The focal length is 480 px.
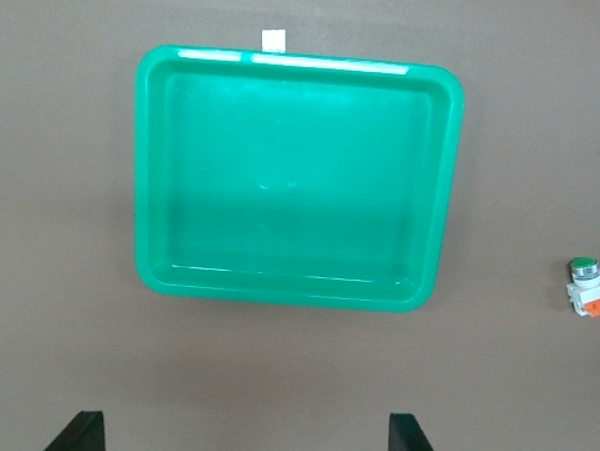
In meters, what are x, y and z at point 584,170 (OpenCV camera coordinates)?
(0.313, -0.060, 0.544)

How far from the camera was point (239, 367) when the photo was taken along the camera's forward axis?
0.584 metres

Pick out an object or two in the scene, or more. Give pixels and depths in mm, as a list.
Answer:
- green tray (300,59): 482 mm

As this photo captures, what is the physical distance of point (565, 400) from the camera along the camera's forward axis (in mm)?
609

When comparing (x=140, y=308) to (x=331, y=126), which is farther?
(x=140, y=308)

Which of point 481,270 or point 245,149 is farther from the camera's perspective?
point 481,270

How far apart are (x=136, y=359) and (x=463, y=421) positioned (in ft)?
1.378

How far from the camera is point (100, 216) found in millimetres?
536

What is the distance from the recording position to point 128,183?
0.529m

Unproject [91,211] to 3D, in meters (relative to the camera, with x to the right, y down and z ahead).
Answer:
(-0.237, -0.016, 0.535)

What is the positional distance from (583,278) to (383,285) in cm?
22.3

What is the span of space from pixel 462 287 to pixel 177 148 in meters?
0.363

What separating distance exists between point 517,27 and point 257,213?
33.1 cm

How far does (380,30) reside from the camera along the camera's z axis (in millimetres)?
503

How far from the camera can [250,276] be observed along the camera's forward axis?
0.551 meters

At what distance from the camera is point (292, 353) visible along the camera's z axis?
582 millimetres

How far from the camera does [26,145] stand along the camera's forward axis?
1.694 ft

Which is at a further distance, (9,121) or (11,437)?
(11,437)
